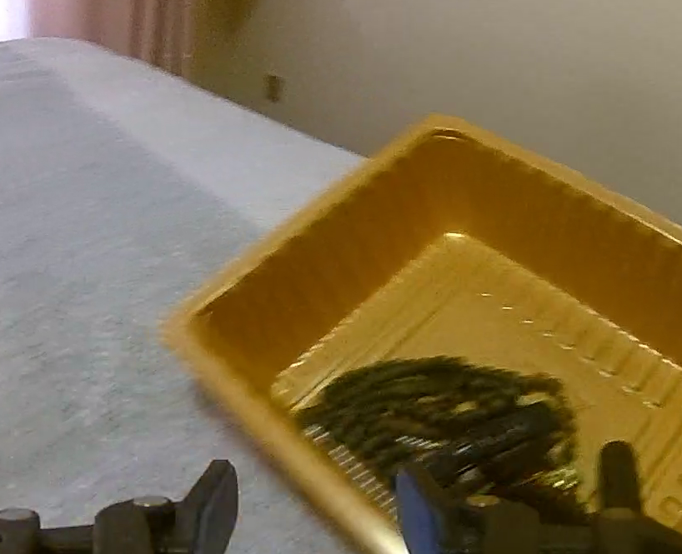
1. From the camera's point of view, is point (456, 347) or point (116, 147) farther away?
point (116, 147)
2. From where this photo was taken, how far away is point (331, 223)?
32.5 cm
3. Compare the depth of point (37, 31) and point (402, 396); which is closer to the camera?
point (402, 396)
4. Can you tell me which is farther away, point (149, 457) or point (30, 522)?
point (149, 457)
